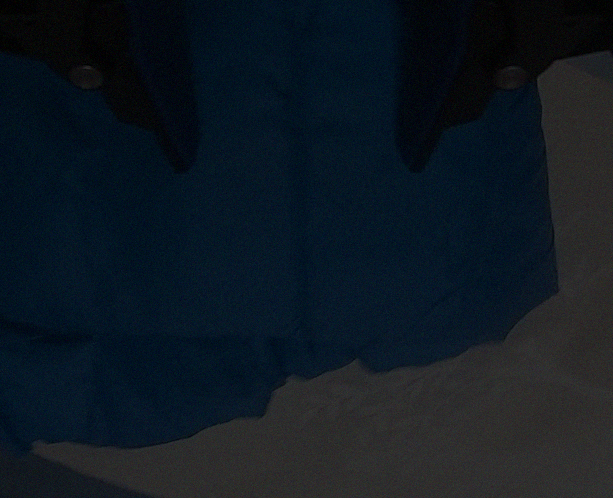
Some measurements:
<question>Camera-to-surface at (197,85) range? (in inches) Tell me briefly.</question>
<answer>Roughly 4.7 inches.</answer>
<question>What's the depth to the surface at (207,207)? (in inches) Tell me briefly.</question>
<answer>Close to 5.3 inches.</answer>
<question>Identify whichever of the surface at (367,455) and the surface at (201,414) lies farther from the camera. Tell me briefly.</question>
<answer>The surface at (367,455), by depth.</answer>
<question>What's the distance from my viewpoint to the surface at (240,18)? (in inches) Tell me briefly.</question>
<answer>Roughly 4.4 inches from the viewpoint.</answer>
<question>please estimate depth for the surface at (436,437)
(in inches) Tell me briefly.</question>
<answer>Looks like 9.8 inches.</answer>
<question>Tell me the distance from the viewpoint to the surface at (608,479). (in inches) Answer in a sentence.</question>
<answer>I'd say 10.3 inches.</answer>
